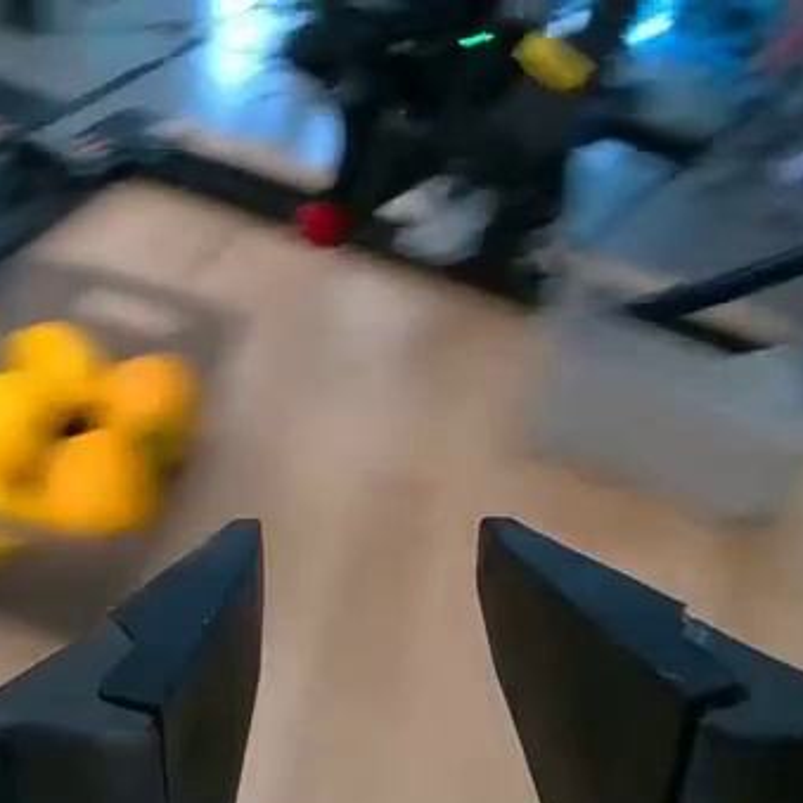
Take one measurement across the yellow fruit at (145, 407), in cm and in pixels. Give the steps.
Real size: about 5.2 cm
Edges: (97, 397), (192, 418)
Apparent size = sqrt((192 - 97)^2 + (418 - 397)^2) = 97 px
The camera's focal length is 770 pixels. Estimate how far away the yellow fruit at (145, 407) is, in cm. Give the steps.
Depth = focal length * real size / apparent size = 770 * 5.2 / 97 = 41.3 cm
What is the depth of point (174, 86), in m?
3.393
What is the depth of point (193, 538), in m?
0.405
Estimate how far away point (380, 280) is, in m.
0.675
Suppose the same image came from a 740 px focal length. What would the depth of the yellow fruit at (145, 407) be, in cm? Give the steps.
Depth = focal length * real size / apparent size = 740 * 5.2 / 97 = 39.7 cm
